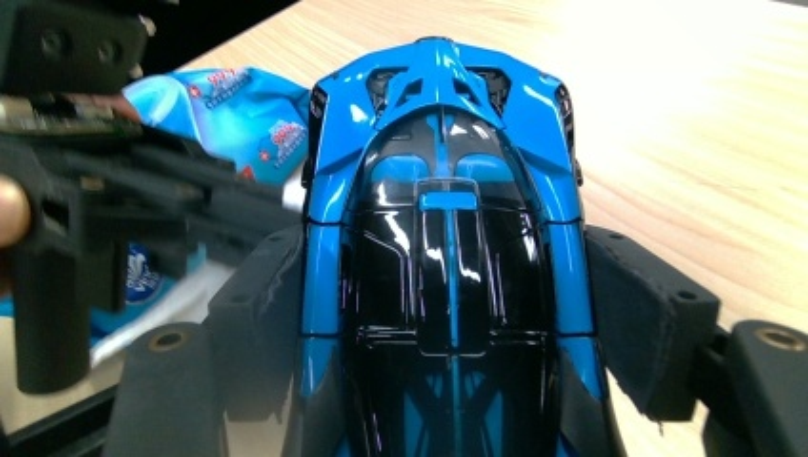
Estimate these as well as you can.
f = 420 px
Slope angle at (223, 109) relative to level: 53°
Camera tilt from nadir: 39°
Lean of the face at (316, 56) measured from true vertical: 90°
